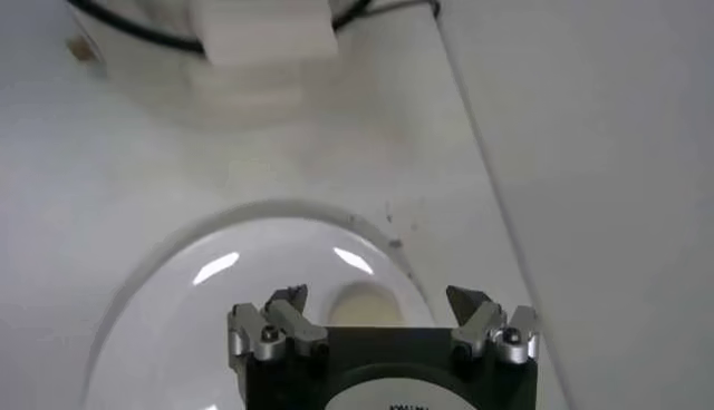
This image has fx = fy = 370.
depth of the spot at pixel x=625, y=368 - 34.2cm
the spot at pixel x=508, y=223 z distance from camera - 46.0cm
the spot at pixel x=474, y=48 depth estimate - 45.5cm
